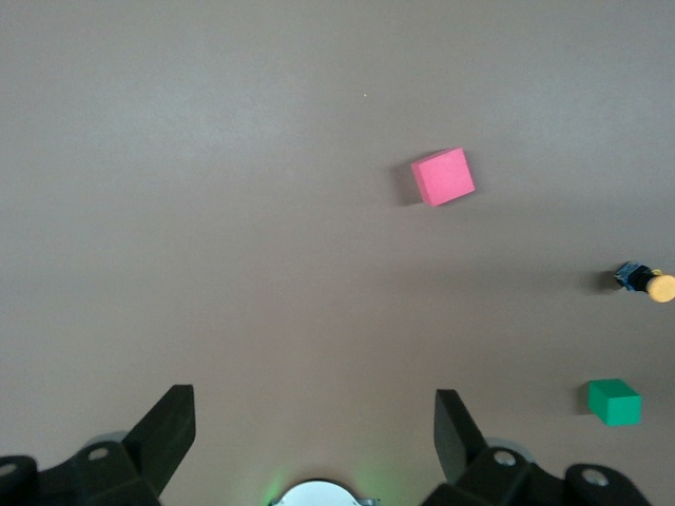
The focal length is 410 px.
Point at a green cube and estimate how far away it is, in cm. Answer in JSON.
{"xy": [614, 402], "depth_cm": 61.8}
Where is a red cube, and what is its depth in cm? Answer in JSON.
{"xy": [444, 175], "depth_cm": 52.6}
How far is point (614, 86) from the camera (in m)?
0.556
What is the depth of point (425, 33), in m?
0.541
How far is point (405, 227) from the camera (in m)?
0.603
